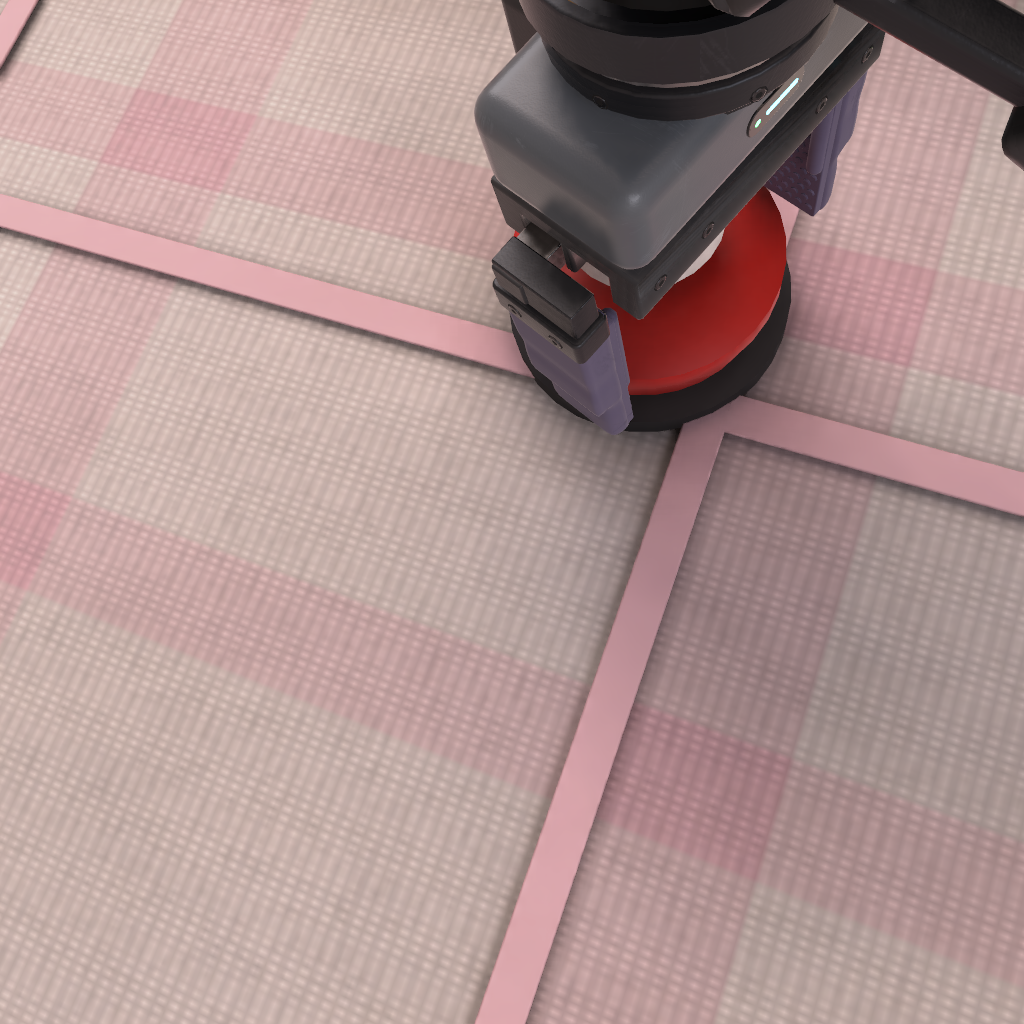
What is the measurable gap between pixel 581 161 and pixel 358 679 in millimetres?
222

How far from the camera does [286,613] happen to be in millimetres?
367

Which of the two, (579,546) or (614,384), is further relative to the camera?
(579,546)

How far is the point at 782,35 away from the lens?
0.561 ft

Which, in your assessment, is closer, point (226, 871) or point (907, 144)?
point (226, 871)

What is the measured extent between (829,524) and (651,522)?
0.211 ft

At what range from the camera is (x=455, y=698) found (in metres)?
0.347

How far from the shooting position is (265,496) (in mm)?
382

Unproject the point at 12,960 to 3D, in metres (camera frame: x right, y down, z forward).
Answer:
(-0.185, 0.166, 0.347)

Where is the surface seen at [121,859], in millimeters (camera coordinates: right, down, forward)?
(-146, 130, 351)

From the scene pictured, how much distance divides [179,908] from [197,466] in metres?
0.171

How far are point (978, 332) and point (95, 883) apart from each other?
0.390 metres

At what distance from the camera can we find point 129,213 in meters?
0.432

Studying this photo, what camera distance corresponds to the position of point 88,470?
399 millimetres

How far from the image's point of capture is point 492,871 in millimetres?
328

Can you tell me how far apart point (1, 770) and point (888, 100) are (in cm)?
44.7

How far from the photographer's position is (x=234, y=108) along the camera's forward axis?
0.439 metres

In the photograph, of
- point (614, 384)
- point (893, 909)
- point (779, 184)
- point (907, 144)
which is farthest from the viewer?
point (907, 144)

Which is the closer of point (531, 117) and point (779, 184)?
point (531, 117)

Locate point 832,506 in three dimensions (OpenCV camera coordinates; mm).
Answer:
(118, -2, 343)

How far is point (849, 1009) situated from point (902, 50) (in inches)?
14.45

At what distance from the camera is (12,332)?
425 mm

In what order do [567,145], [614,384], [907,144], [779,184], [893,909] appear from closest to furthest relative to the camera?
[567,145] → [614,384] → [893,909] → [779,184] → [907,144]
